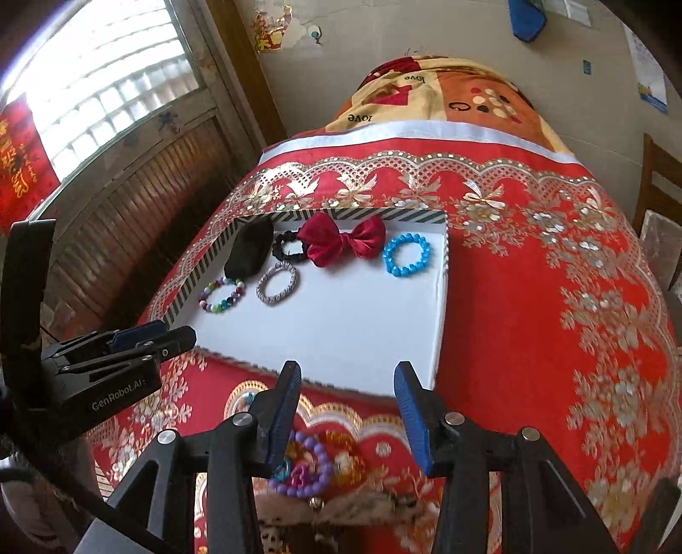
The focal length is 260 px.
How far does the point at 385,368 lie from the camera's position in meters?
0.228

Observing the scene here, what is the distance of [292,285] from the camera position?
31.1 centimetres

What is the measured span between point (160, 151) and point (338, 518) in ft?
2.420

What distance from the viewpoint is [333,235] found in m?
0.320

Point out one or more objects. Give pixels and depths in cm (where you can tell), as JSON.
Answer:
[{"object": "purple bead bracelet", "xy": [305, 466]}, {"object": "slatted wooden wall", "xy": [149, 191], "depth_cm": 44.8}]

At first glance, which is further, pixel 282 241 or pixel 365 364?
pixel 282 241

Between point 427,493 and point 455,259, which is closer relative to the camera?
point 427,493

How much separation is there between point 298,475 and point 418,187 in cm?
41.8

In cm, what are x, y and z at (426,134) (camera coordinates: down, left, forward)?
(-31.0, -15.3, 39.4)

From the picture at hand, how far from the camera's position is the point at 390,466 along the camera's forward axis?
17.7cm

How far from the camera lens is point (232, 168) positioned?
681mm

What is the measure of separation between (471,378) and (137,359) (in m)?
0.246

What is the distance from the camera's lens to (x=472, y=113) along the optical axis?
1.252 feet

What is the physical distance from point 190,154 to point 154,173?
126 millimetres

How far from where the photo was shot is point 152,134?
39.5cm

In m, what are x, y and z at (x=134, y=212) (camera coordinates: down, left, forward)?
(-0.202, 0.467, 0.426)

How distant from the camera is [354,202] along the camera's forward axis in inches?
15.86

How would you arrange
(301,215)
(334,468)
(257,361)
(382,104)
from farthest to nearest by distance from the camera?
(382,104), (301,215), (257,361), (334,468)
